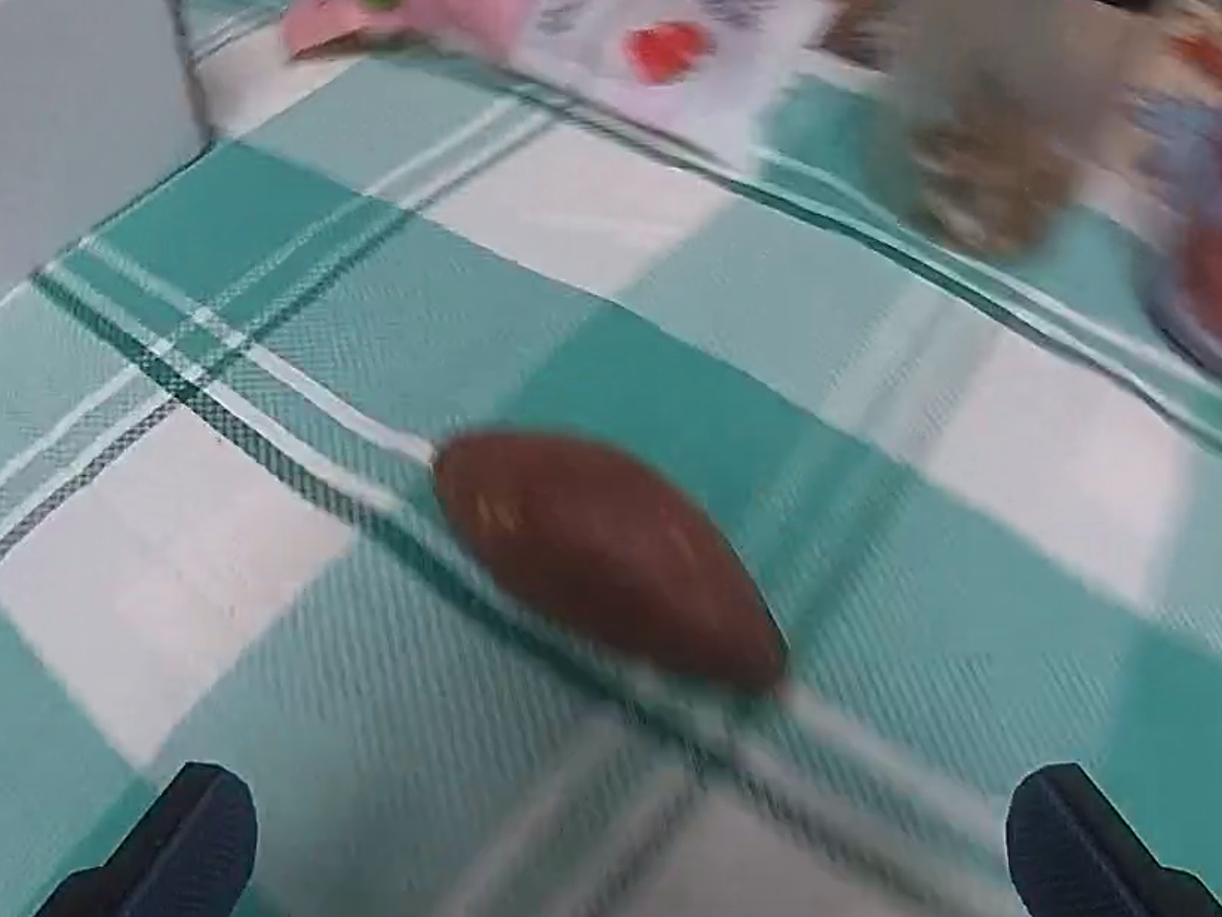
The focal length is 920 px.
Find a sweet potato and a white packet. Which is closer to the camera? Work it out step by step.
Sweet potato: at (605, 570), depth ≈ 17.5 cm
White packet: at (682, 31), depth ≈ 31.3 cm
Comparison: 17.5 < 31.3
Answer: sweet potato
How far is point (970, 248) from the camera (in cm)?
28.6
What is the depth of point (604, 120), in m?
0.317
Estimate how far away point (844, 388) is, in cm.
24.3
